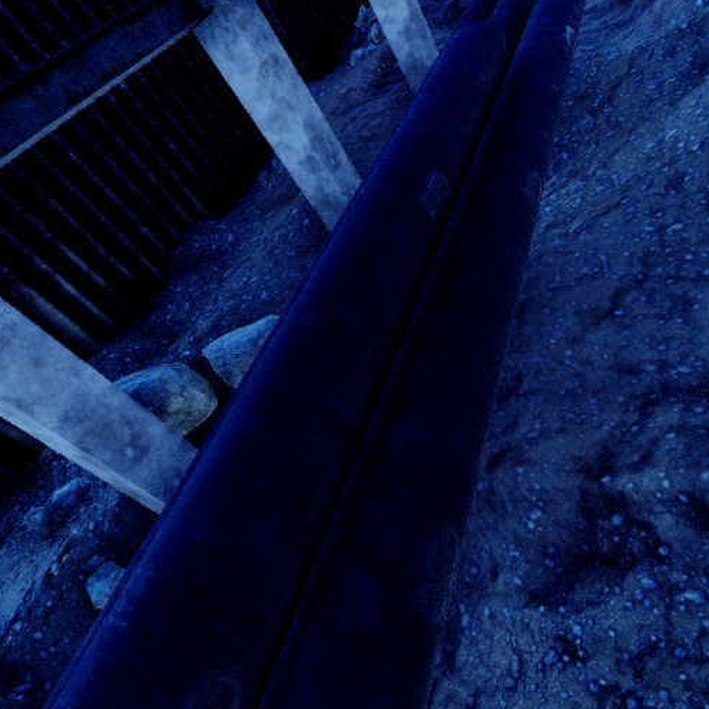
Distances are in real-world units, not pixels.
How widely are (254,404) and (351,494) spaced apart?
700 mm

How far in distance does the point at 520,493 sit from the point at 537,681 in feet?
4.35

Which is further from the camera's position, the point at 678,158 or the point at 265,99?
the point at 265,99

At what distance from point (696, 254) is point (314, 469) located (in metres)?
4.73

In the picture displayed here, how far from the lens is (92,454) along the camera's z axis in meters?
3.68

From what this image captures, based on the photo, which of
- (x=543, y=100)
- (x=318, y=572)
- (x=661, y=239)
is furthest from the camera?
(x=661, y=239)

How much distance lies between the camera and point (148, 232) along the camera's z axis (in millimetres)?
9239

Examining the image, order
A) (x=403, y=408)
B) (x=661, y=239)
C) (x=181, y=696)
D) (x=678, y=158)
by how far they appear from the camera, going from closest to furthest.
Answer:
(x=181, y=696), (x=403, y=408), (x=661, y=239), (x=678, y=158)

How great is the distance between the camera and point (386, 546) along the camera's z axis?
203 centimetres

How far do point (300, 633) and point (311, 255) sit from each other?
6761 mm

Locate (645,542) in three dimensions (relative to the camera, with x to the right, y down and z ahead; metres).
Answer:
(2.00, 1.31, 3.16)

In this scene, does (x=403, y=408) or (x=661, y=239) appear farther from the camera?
(x=661, y=239)

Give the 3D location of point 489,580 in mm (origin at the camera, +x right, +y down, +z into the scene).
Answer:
(1093, 1865, 3650)

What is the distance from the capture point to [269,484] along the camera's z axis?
1.87 m

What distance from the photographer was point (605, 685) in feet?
9.11

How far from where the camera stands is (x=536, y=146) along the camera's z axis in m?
4.30

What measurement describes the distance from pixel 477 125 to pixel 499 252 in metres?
1.44

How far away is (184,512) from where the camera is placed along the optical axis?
1818 mm

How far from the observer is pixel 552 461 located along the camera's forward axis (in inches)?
151

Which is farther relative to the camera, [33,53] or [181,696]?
[33,53]

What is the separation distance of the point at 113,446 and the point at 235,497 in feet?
8.51

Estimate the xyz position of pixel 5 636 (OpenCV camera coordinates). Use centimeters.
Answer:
(-381, 308, 455)

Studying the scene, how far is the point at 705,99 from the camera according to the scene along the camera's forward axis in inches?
238
